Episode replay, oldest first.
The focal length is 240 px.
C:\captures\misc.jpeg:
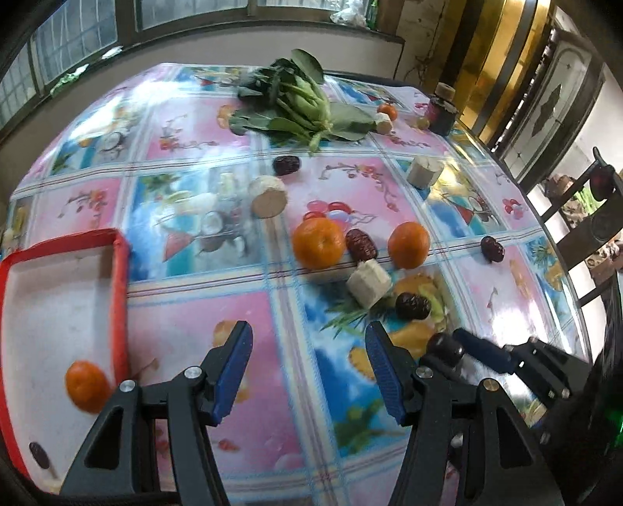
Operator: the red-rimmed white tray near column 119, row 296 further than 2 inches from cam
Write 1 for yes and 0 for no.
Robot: 1
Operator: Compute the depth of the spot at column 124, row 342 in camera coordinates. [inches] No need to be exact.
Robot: 4 inches.
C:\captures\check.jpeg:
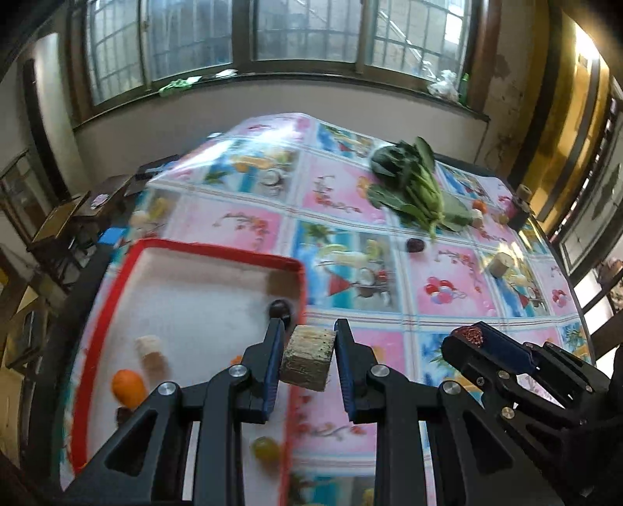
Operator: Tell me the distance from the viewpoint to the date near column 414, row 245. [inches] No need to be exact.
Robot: 11 inches.
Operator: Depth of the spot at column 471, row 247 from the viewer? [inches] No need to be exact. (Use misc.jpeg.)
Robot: 8 inches.
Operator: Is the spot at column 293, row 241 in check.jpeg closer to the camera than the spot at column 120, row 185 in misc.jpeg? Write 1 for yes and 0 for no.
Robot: 0
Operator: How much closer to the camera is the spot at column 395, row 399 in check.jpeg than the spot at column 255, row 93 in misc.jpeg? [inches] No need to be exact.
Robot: 8 inches.
